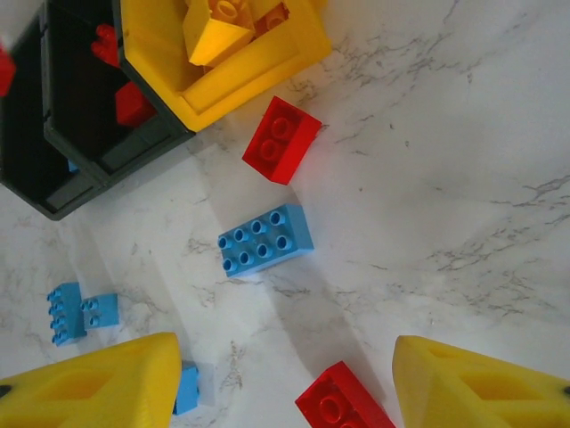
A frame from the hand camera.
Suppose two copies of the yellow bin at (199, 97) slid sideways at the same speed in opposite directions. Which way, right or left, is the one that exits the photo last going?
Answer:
right
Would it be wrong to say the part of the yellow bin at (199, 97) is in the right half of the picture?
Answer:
yes
